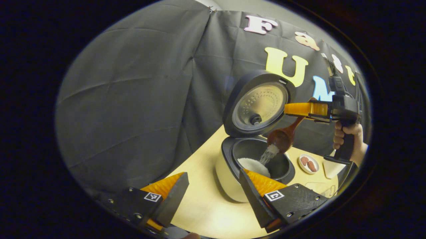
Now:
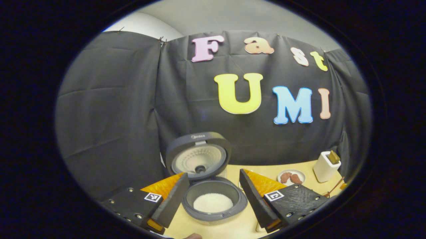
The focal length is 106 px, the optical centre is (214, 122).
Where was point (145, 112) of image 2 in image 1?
[184, 60]
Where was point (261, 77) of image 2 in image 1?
[307, 63]
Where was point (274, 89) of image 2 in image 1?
[314, 77]
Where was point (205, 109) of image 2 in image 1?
[250, 71]
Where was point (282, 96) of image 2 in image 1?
[319, 86]
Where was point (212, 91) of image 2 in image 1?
[260, 57]
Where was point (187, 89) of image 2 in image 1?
[236, 49]
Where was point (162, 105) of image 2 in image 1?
[204, 58]
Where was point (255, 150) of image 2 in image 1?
[283, 125]
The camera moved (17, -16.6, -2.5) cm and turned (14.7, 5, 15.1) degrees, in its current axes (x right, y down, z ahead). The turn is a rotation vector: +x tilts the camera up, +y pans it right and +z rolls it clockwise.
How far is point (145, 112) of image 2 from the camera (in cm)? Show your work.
In image 1: (184, 60)
Lens distortion: too large to triangulate
Depth by eye ≈ 71.8 cm
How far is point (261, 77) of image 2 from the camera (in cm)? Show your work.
In image 1: (307, 63)
Lens distortion: too large to triangulate
Depth by eye ≈ 66.0 cm
